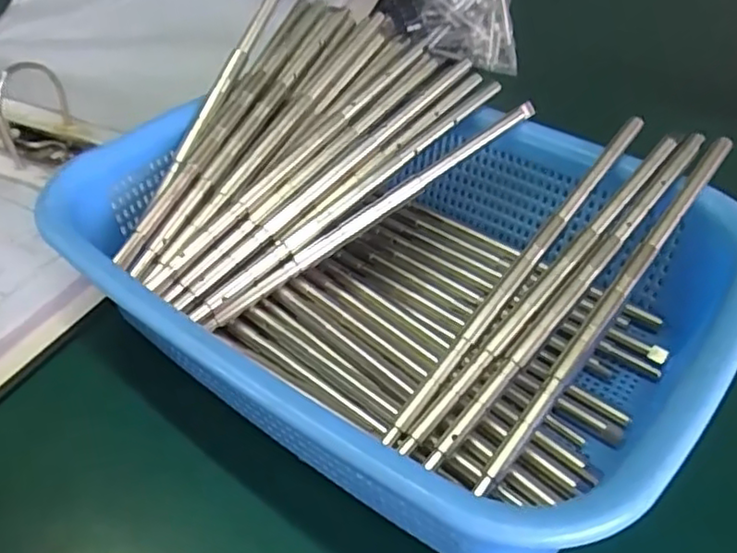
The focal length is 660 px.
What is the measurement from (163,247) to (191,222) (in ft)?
0.061

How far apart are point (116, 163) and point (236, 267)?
0.084 metres

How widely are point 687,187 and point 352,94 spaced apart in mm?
175

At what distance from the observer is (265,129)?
0.346 meters

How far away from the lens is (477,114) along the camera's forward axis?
0.351 meters

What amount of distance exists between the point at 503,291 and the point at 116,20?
0.439 metres

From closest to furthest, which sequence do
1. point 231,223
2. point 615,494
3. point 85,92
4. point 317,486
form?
1. point 615,494
2. point 317,486
3. point 231,223
4. point 85,92

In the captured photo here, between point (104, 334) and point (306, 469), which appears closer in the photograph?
point (306, 469)

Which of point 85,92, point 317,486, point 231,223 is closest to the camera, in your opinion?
point 317,486

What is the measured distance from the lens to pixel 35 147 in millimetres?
451

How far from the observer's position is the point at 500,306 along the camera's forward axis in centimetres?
27.5

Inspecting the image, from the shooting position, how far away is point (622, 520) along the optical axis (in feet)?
0.595

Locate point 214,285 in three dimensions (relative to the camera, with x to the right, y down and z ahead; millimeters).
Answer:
(-72, 4, 309)

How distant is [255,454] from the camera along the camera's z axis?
0.282m

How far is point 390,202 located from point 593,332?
4.60 inches

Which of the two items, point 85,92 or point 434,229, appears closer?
point 434,229

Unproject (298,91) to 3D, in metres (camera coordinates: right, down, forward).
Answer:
(-0.039, -0.102, 0.361)

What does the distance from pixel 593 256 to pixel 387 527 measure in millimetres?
138

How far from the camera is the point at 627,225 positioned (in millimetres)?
283

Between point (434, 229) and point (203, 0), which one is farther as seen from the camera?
point (203, 0)

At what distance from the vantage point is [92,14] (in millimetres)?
556

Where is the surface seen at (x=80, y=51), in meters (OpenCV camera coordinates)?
(-0.234, -0.184, 0.535)

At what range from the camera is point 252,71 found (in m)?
0.360
